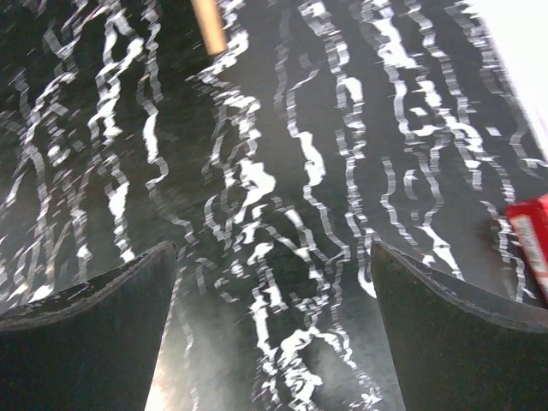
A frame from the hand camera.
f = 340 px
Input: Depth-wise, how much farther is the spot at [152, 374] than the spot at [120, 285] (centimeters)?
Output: 2.6 cm
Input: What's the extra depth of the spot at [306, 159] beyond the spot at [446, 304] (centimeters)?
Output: 22.1 cm
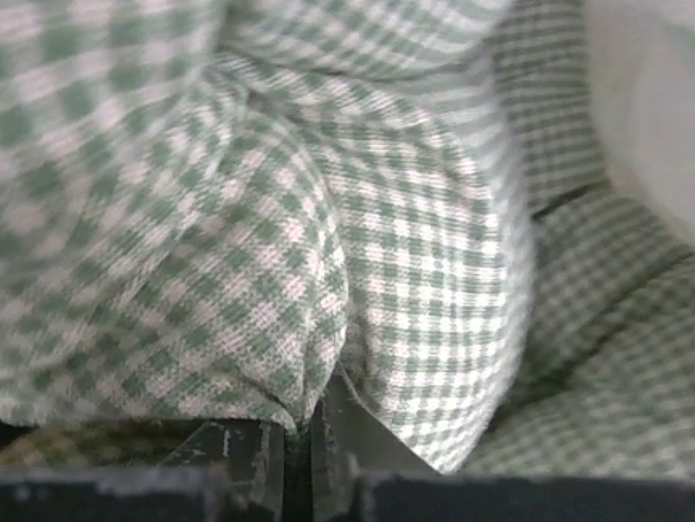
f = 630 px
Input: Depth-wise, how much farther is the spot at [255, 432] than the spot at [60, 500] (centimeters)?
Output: 5.9 cm
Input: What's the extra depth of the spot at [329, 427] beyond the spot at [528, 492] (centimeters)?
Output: 5.9 cm
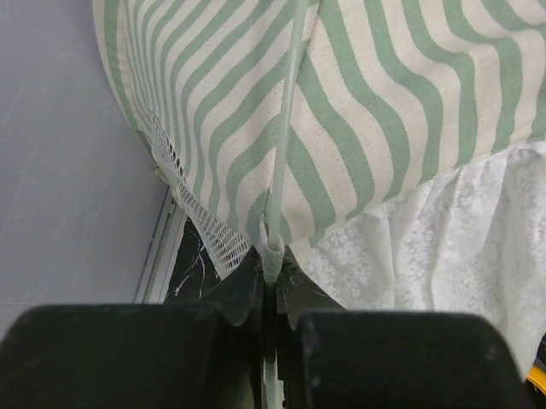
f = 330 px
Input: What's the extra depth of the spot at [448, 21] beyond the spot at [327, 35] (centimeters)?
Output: 3.5 cm
